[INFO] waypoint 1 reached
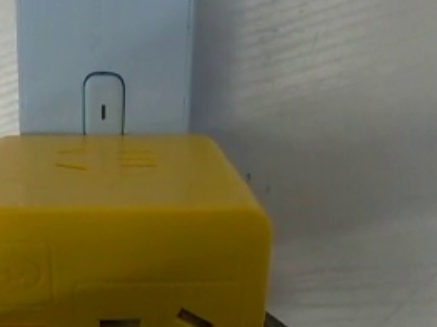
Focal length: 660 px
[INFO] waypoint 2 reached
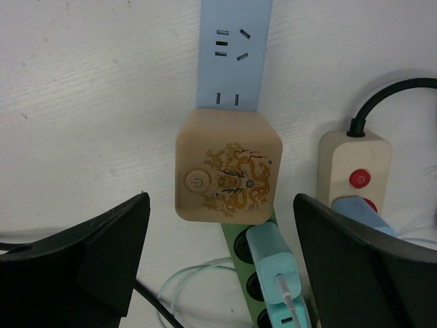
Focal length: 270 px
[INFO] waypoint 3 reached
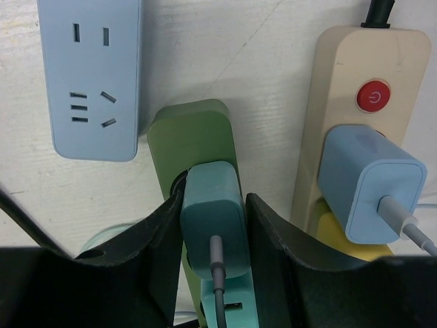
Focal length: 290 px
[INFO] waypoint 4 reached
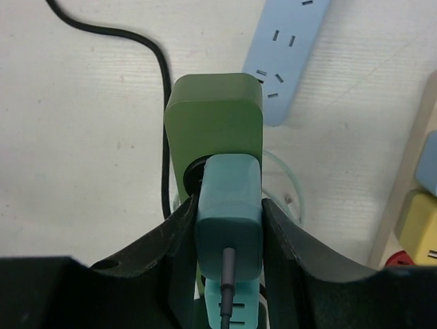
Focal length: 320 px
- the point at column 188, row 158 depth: 16 cm
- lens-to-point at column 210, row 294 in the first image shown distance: 12 cm
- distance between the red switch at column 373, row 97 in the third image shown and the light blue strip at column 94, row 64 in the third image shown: 14 cm
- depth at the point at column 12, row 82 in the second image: 20 cm
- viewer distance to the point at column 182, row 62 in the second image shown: 20 cm
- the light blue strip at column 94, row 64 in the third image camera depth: 14 cm
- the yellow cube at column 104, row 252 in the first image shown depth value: 11 cm
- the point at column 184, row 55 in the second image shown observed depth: 20 cm
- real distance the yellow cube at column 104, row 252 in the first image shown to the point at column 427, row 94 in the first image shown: 11 cm
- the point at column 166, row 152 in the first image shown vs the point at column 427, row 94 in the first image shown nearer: The point at column 166, row 152 in the first image shown
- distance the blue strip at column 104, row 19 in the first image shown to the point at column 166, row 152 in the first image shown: 4 cm
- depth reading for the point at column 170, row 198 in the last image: 32 cm
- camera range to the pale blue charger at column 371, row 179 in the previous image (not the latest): 12 cm
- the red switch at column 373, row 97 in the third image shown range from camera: 15 cm
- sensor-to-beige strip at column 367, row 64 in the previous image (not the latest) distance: 14 cm
